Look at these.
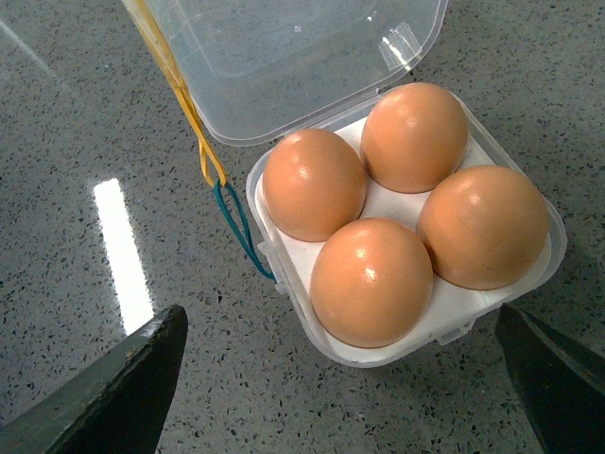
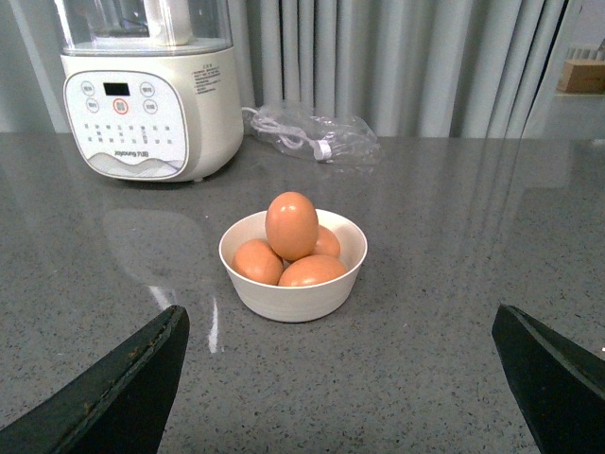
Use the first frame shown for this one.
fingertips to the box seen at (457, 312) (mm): 58
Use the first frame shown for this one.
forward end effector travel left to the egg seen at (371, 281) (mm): 19
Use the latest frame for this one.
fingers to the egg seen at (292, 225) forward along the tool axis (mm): 172
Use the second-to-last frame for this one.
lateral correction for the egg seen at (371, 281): right
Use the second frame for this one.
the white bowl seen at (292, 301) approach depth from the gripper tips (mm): 131
